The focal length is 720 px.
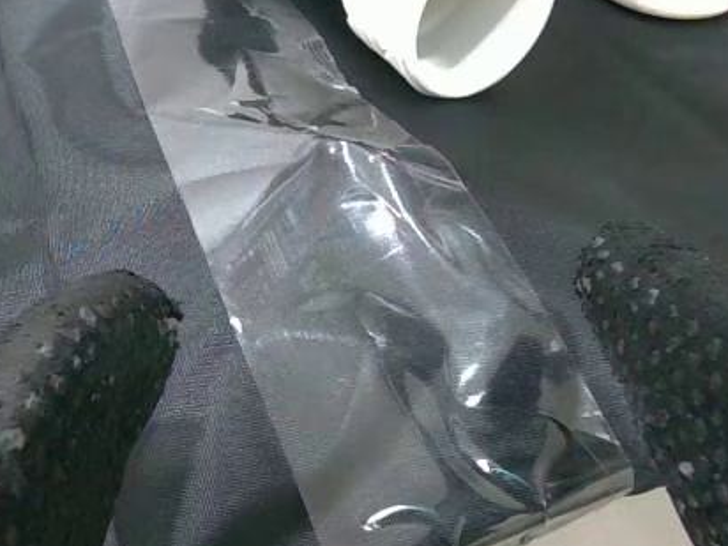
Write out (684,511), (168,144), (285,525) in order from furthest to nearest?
(168,144), (285,525), (684,511)

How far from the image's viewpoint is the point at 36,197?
7.00 inches

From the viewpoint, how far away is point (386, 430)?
0.455 feet

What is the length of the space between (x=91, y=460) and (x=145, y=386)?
0.018 meters

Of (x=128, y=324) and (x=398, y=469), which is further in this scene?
(x=398, y=469)

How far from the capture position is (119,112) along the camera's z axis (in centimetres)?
19.5

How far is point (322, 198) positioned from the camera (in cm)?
17.4

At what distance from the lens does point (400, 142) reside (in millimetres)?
196

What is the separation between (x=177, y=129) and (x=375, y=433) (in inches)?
4.01

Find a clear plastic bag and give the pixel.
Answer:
[363,267]

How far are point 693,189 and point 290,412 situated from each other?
0.140 meters

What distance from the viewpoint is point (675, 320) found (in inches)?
3.19

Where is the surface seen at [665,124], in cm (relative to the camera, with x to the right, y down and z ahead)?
(9.5, -4.7, 22.9)

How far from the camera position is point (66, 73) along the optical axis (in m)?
0.205

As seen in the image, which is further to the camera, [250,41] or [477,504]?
[250,41]

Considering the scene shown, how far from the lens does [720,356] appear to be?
0.243 feet

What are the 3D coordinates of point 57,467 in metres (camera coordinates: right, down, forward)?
(-0.029, 0.018, 0.067)

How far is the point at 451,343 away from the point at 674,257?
67 mm
